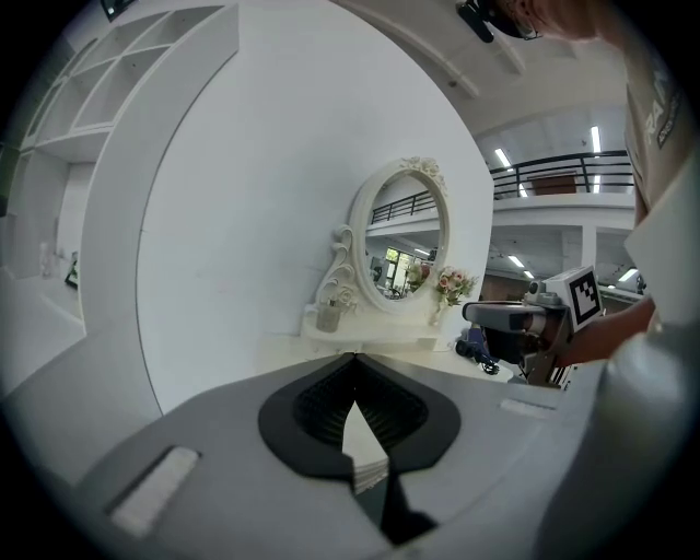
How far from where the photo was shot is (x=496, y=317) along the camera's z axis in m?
0.163

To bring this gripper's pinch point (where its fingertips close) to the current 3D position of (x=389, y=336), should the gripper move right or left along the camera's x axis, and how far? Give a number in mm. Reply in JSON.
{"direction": "right", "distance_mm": 125}

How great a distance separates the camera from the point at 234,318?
1.583 ft

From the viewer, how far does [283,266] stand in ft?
1.731

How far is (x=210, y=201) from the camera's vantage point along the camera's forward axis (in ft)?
1.304

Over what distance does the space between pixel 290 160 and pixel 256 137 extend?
15.0 centimetres

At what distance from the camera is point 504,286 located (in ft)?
15.716

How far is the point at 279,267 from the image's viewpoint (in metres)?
0.523

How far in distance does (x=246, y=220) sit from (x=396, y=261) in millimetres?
595

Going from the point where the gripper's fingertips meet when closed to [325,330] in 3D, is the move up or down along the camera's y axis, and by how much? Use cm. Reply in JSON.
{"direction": "down", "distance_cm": 10.3}

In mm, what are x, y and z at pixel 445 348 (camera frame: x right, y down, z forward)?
(442, 333, 690)

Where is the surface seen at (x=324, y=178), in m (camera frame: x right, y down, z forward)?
(-0.099, -0.350, 0.524)

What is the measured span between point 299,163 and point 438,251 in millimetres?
730

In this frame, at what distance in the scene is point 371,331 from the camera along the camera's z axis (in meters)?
0.568

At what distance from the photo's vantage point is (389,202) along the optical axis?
632 mm

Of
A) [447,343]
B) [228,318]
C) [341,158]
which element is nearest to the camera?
[228,318]

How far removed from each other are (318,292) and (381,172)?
0.490 meters

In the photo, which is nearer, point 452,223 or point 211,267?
point 211,267

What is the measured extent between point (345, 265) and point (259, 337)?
1.307ft

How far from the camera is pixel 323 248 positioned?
57.0 cm

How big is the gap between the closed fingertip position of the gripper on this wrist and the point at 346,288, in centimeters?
45.7

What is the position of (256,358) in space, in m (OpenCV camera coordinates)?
(-0.273, 0.228, 0.406)

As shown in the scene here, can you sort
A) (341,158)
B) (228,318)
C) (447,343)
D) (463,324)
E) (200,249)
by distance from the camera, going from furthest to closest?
(463,324) > (447,343) > (341,158) > (228,318) > (200,249)

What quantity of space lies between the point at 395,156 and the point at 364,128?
6.92 inches

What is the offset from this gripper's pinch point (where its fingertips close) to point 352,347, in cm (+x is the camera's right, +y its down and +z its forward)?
(-0.7, 16.1, 38.0)

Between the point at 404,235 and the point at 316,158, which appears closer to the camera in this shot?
the point at 316,158

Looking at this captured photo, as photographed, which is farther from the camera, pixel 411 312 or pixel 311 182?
pixel 411 312
